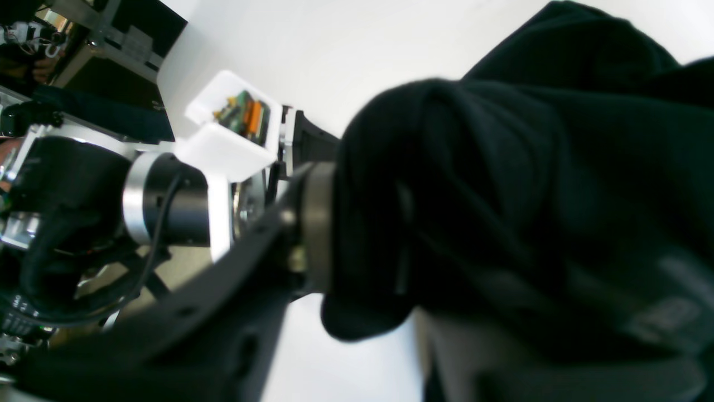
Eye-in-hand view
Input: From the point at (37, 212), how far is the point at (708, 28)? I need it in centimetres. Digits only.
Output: 34.3
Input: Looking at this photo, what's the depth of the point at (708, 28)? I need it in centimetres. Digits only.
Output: 13.8
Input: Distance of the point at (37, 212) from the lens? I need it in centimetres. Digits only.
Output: 15.8
